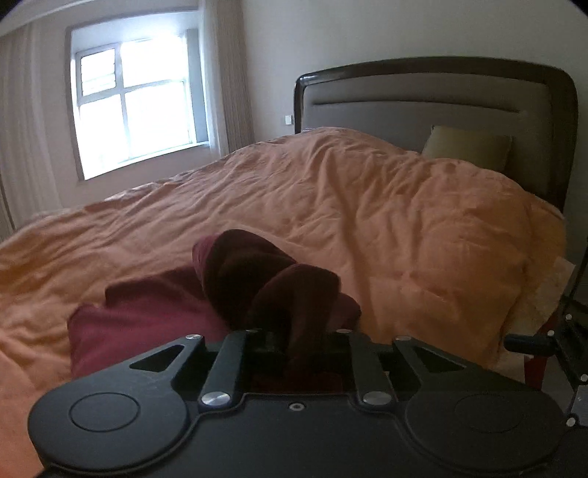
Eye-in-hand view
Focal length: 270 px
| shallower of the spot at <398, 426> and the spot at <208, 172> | the spot at <398, 426> |
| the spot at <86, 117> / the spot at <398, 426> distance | 3579 millimetres |
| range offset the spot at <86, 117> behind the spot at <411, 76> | 1052 millimetres |
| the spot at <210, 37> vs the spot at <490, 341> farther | the spot at <210, 37> |
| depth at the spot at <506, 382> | 54 millimetres |
